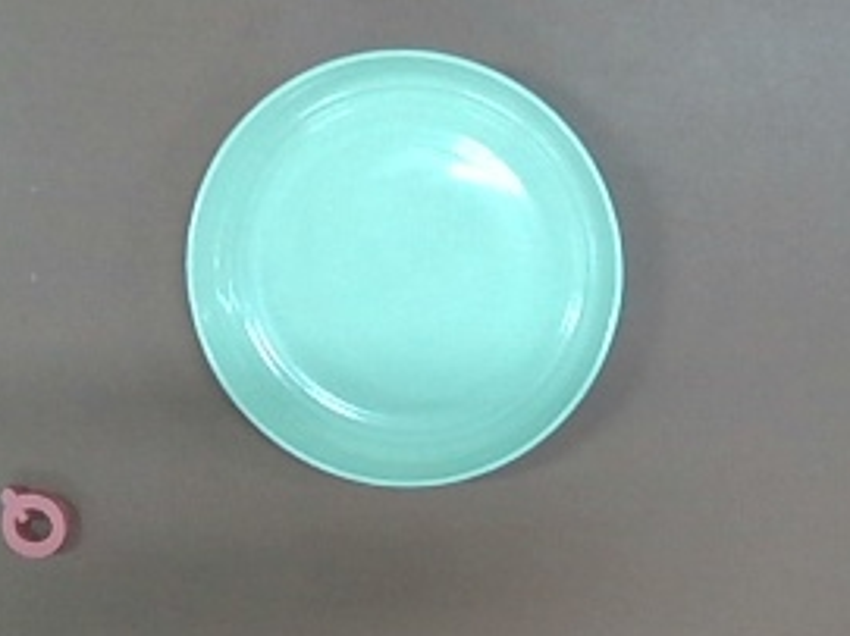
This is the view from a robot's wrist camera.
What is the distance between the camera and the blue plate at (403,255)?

About 0.570 m.

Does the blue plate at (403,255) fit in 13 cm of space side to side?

No.

